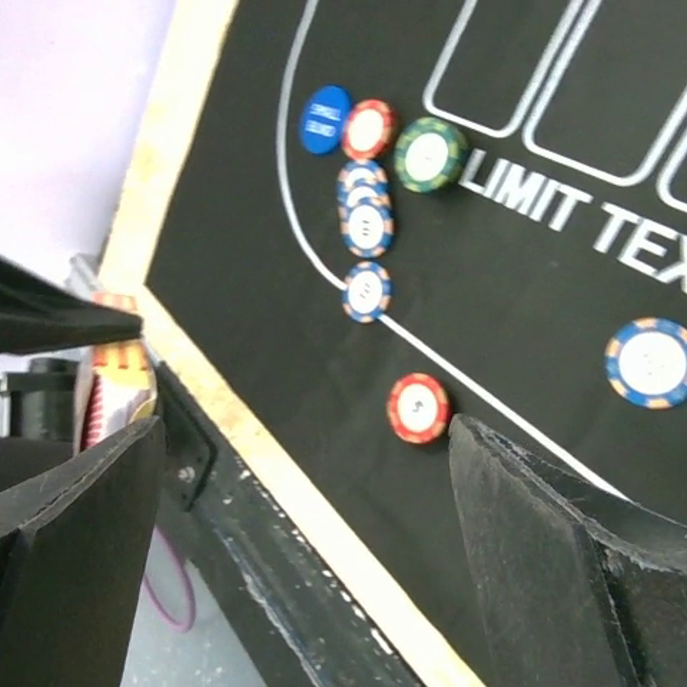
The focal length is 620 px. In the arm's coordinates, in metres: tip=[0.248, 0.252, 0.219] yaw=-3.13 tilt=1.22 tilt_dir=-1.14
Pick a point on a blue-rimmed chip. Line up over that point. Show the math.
Blue-rimmed chip: pixel (653, 351)
Where the gripper would land: (641, 473)
Gap right in the image ≈ 0.015 m
Gap up in the image ≈ 0.053 m
Image right, in the arm's axes = (cos(yaw), sin(yaw)) = (cos(-3.13), sin(-3.13)) = (-1.000, -0.012)
Image up, in the arm's axes = (-sin(yaw), cos(yaw)) = (0.012, -1.000)
Move = gap right × image right + gap up × image up = 0.015 × (-1.000, -0.012) + 0.053 × (0.012, -1.000) = (-0.014, -0.053) m
New position = tip + move = (0.248, 0.252) + (-0.014, -0.053) = (0.234, 0.199) m
Length of the move = √((-0.014)² + (-0.053)²) = 0.055 m
Lined up to begin with (within 0.02 m)? 0.055 ≥ 0.02, so no
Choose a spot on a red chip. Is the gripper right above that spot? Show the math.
Red chip: pixel (371, 118)
Where the gripper would land: (641, 473)
Gap right in the image ≈ -0.130 m
Gap up in the image ≈ 0.230 m
Image right, in the arm's axes = (cos(yaw), sin(yaw)) = (cos(-3.13), sin(-3.13)) = (-1.000, -0.012)
Image up, in the arm's axes = (-sin(yaw), cos(yaw)) = (0.012, -1.000)
Move = gap right × image right + gap up × image up = -0.130 × (-1.000, -0.012) + 0.230 × (0.012, -1.000) = (0.133, -0.228) m
New position = tip + move = (0.248, 0.252) + (0.133, -0.228) = (0.381, 0.024) m
Length of the move = √(0.133² + (-0.228)²) = 0.264 m
Lined up (within 0.02 m)? 0.264 ≥ 0.02, so no
